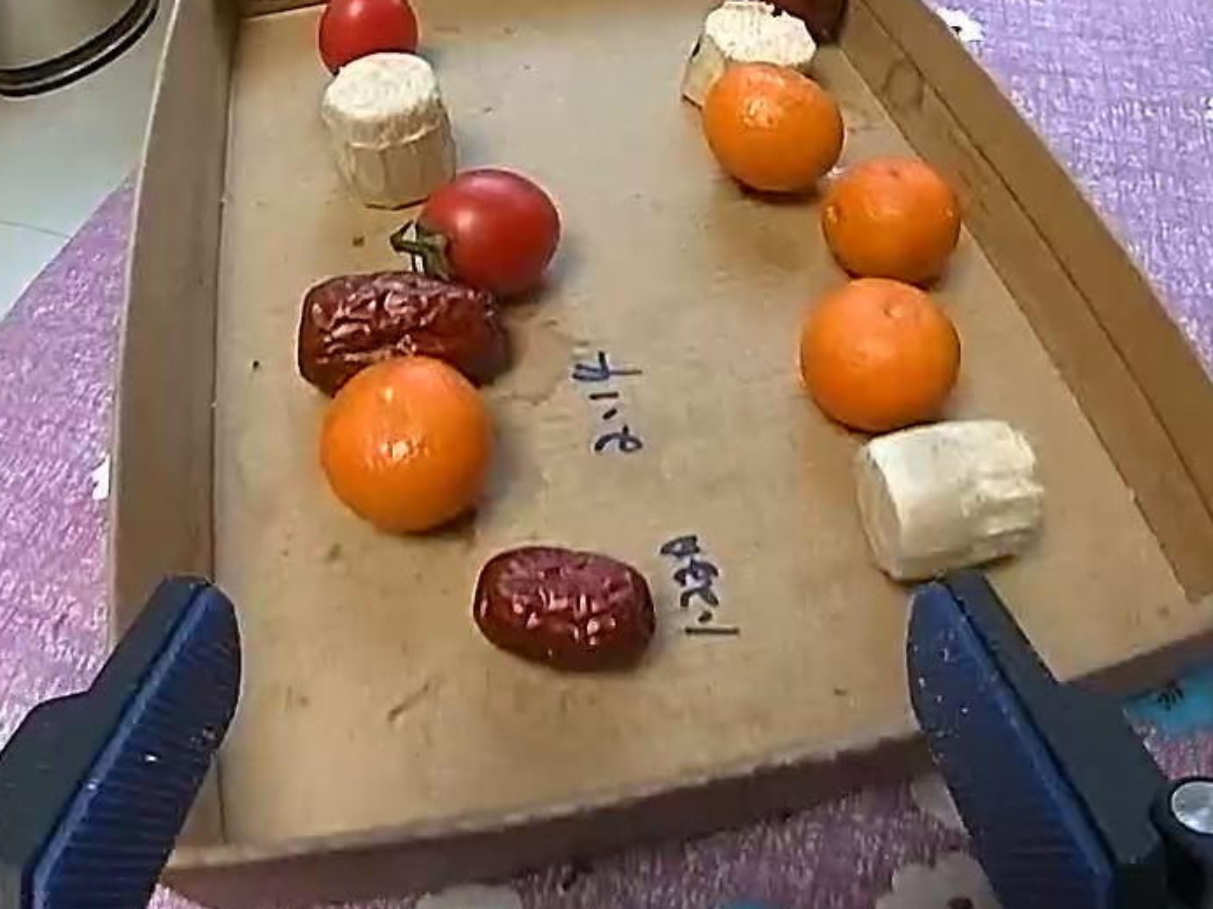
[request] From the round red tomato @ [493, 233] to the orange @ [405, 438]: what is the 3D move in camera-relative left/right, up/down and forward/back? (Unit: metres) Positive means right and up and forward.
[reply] [-0.013, -0.040, -0.039]
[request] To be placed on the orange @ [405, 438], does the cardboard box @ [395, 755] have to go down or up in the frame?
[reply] up
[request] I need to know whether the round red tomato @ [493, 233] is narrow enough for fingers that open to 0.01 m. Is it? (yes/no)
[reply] No
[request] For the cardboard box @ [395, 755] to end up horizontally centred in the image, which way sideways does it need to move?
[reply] right
